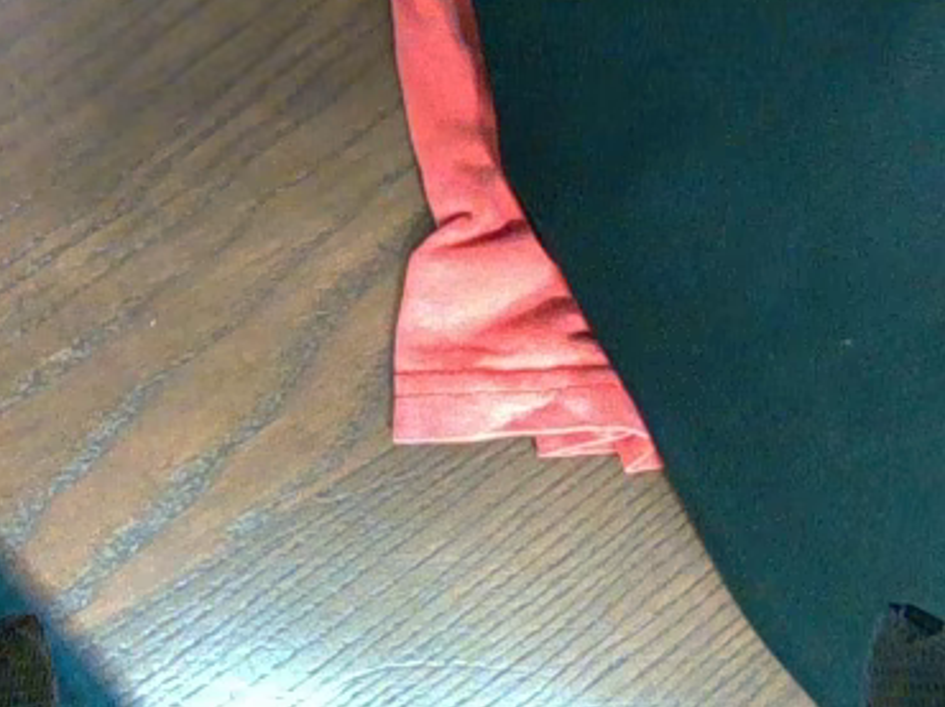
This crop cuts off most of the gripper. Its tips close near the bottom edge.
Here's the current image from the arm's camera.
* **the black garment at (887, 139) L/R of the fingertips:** right
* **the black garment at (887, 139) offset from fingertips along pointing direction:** 7in
